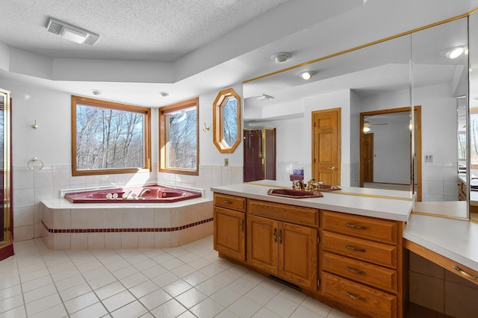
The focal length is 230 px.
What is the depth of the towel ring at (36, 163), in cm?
314.9
